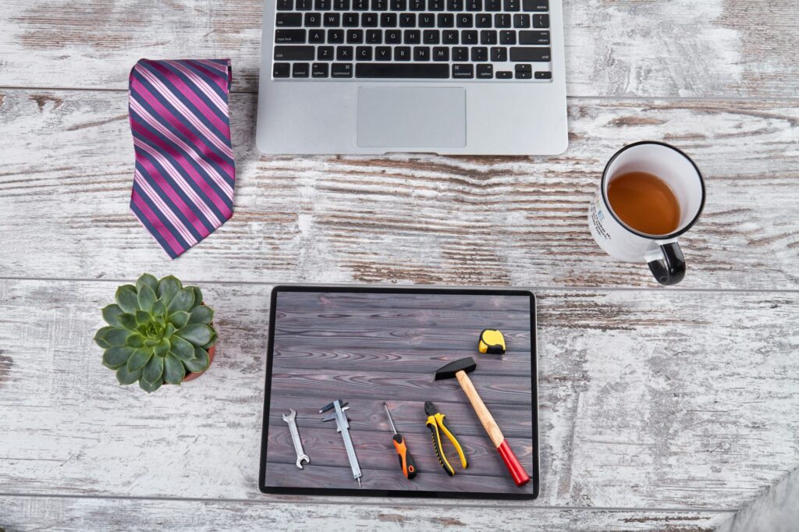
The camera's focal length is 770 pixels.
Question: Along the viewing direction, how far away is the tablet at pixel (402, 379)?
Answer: around 76.2 centimeters

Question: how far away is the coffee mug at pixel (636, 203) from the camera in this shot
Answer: around 74.3 centimeters

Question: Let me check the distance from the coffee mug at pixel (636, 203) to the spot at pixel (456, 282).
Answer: around 19.2 centimeters

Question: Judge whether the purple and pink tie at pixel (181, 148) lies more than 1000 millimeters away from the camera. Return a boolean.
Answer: false

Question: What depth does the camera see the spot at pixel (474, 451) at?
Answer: around 74.3 centimeters

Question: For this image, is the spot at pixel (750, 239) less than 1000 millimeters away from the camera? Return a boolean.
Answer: true

